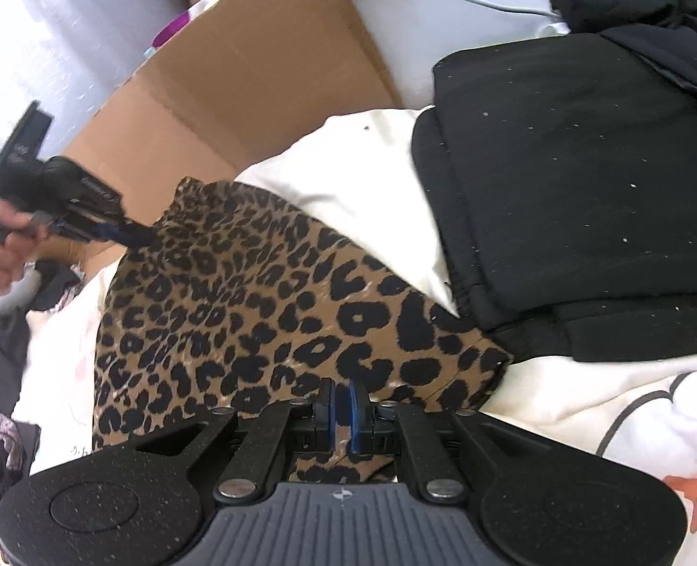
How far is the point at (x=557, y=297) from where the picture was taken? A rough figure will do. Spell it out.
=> One hundred forty-nine millimetres.
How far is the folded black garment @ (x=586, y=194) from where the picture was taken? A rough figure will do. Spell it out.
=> One hundred fifty-nine millimetres.
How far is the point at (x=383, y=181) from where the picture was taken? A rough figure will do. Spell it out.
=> Two hundred seventy-eight millimetres.
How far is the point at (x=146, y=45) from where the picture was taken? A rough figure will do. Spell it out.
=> Four hundred fifty-six millimetres.
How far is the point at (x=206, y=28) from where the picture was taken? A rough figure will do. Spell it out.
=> Two hundred seventy-five millimetres.
